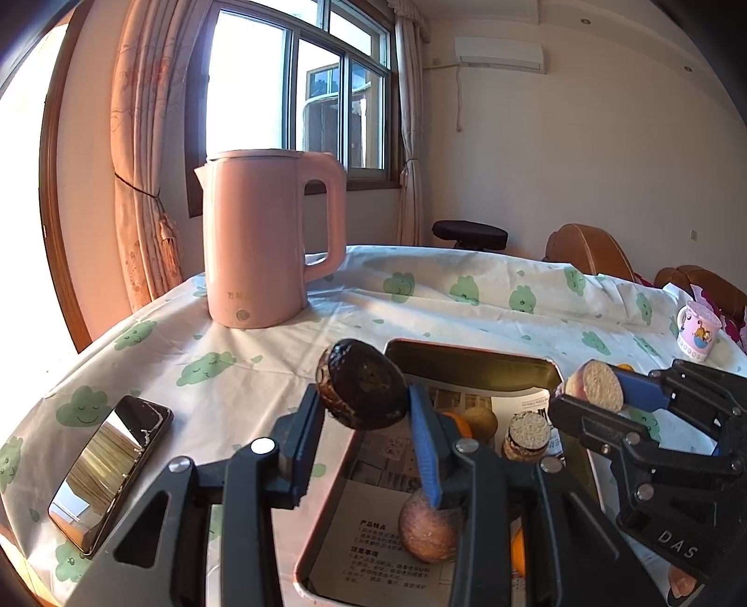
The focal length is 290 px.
Estimate the dark wrinkled round fruit at pixel column 362, row 390's real width, not how big it looks in the image. (in meters)
=> 0.04 m
Estimate how far from the lens the metal tray is. (in meters)
=> 0.22 m
Which lies at the greater depth: the pink kettle or the brown fruit at pixel column 427, row 530?
=> The pink kettle
How far off is the dark wrinkled round fruit at pixel column 362, row 390 from whoever took this picture? (in meters)
=> 0.11 m
